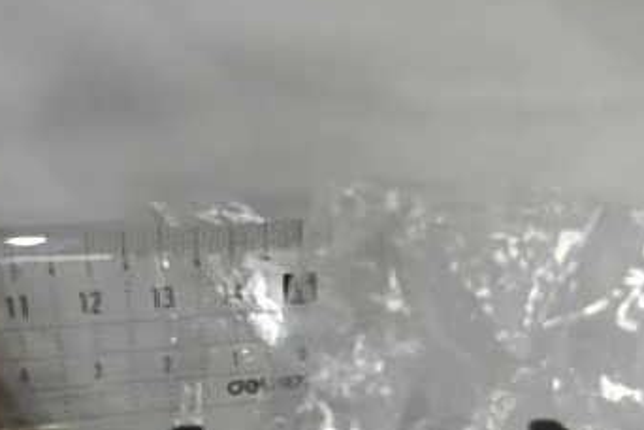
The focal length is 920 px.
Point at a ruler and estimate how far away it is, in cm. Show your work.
Position in the image: (98, 321)
Endpoints: (32, 231), (44, 427)
Span in pixels = √((44 - 32)² + (427 - 231)²) = 196 px
Actual span ≈ 2.9 cm
Depth = focal length · actual span / span in pixels = 920 · 2.9 / 196 = 13.6 cm
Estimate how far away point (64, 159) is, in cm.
14.2
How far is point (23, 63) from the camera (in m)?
0.14
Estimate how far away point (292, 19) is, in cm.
14.7
